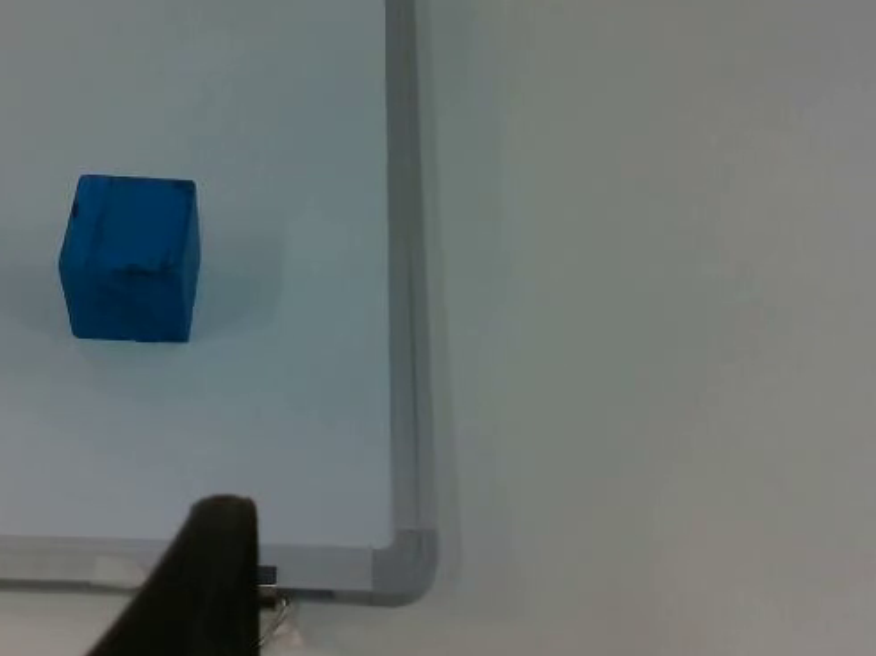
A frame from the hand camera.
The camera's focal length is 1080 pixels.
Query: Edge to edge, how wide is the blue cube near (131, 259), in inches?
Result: approx. 2.3 inches
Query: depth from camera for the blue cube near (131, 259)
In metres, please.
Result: approx. 0.425 metres
